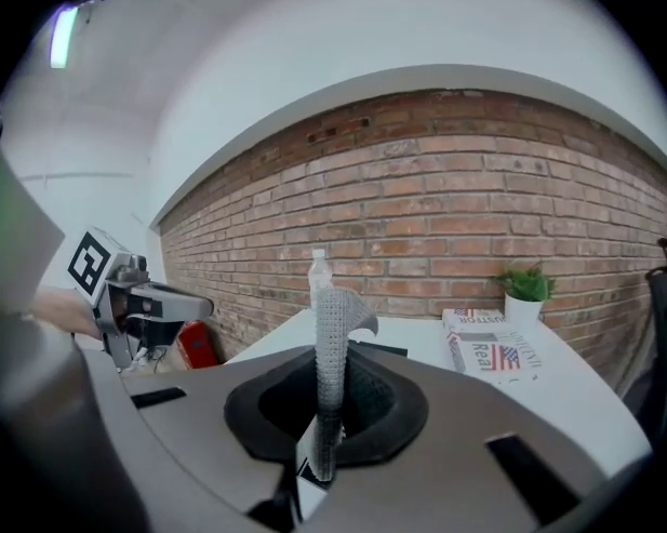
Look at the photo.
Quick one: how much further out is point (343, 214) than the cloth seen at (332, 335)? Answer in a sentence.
From the camera, point (343, 214) is more distant than the cloth seen at (332, 335) by 42.2 cm.

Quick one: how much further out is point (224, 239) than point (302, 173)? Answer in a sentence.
From the camera, point (224, 239) is more distant than point (302, 173) by 25.4 cm.

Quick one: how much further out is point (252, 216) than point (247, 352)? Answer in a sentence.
From the camera, point (252, 216) is more distant than point (247, 352) by 31.7 cm.

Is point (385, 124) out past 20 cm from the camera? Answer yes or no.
yes

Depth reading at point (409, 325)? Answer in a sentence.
The distance between the lens and point (409, 325) is 43.4 cm.

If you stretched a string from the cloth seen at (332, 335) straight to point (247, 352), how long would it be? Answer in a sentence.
The distance of the cloth seen at (332, 335) from point (247, 352) is about 39.2 cm.

